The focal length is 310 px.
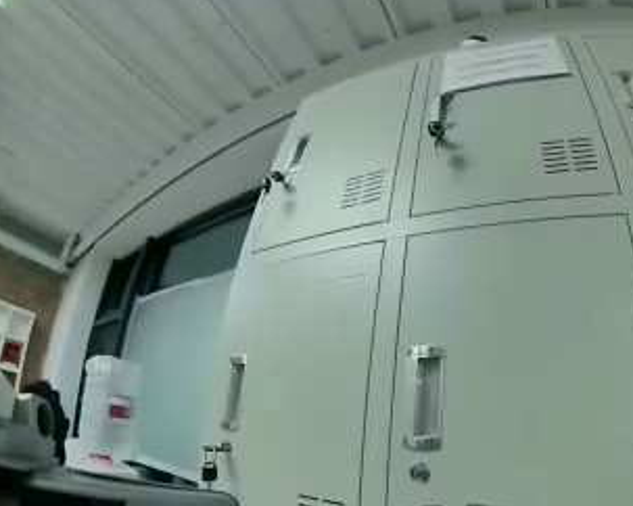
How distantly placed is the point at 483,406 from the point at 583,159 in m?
0.33

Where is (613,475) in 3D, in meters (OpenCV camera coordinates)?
(0.226, 0.172, 0.131)

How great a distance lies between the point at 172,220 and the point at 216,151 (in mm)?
834

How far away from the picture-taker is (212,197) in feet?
7.96

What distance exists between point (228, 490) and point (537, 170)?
1.922ft

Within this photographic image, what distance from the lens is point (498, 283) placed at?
0.29 metres

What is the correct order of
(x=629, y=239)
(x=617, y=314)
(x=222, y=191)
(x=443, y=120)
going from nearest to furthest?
(x=617, y=314) → (x=629, y=239) → (x=443, y=120) → (x=222, y=191)

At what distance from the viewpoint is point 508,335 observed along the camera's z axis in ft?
0.83

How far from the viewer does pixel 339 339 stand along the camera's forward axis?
37.5 centimetres

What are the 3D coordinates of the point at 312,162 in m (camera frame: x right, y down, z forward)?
(-0.012, -0.165, 0.614)

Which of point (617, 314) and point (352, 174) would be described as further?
point (352, 174)

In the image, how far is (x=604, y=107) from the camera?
0.32 m

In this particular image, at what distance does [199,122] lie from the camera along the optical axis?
2.39 m

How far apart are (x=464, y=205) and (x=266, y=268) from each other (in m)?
0.32

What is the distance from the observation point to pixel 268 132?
1.99m

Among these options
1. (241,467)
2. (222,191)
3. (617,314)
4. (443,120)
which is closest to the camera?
(617,314)

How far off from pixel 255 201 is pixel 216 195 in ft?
1.14

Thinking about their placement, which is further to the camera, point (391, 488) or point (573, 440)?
point (391, 488)

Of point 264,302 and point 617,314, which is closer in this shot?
point 617,314

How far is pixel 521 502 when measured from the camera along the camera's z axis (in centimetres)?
16.9

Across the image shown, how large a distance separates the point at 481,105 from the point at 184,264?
2650mm

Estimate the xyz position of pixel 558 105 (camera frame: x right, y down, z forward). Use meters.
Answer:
(0.315, -0.240, 0.366)

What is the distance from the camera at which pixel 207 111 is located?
7.532 ft
